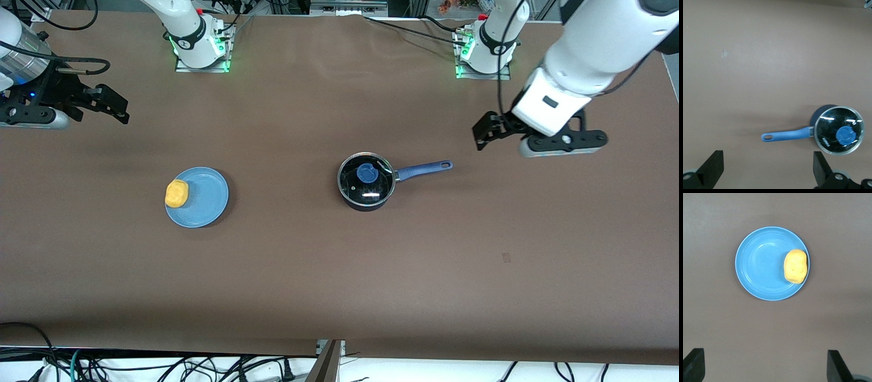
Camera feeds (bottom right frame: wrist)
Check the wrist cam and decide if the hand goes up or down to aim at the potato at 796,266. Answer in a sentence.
The answer is up.
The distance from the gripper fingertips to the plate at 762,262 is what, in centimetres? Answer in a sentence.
The gap is 42.9 cm.
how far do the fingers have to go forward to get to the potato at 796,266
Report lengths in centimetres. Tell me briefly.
Looks like 37.5 cm.
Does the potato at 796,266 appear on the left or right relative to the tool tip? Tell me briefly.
right
